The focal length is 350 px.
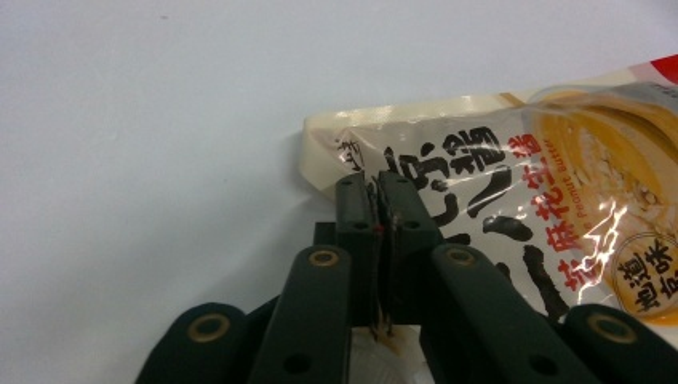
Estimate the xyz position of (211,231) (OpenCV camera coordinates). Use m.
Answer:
(-0.039, 0.012, 0.108)

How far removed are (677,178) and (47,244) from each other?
175 millimetres

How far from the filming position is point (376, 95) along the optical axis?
0.132 m

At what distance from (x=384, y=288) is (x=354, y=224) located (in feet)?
0.053

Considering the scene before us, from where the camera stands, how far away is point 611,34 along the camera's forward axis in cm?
15.0

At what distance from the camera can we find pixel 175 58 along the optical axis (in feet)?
0.440

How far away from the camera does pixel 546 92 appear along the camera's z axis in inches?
5.23

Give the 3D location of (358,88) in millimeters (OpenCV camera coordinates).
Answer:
(8, -39, 132)

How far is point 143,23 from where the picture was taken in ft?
0.461

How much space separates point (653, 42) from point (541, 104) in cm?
9.8

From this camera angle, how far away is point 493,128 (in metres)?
0.095

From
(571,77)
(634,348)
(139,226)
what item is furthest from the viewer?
(571,77)

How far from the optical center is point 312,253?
68mm

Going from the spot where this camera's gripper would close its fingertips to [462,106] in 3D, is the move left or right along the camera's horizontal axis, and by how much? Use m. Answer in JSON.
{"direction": "right", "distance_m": 0.028}

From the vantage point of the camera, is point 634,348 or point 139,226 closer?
point 634,348

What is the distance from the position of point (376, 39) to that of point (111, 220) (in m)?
0.118

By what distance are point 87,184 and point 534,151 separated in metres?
0.135

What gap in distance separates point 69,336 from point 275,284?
57 millimetres

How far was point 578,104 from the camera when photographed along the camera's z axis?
0.099 metres

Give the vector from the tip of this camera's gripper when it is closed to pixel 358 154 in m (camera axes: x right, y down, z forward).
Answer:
(-0.005, -0.017, -0.018)

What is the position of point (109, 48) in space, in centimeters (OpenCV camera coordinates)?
(-8.9, -5.6, 13.4)

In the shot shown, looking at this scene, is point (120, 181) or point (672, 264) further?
point (120, 181)

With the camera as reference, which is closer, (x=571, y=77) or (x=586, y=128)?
(x=586, y=128)

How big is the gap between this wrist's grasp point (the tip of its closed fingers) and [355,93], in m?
0.048

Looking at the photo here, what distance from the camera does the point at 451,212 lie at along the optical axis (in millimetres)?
86

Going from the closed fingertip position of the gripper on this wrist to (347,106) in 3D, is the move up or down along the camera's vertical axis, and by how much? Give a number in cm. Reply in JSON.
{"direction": "up", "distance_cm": 3.8}

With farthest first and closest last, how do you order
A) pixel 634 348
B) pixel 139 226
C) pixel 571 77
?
pixel 571 77 > pixel 139 226 > pixel 634 348
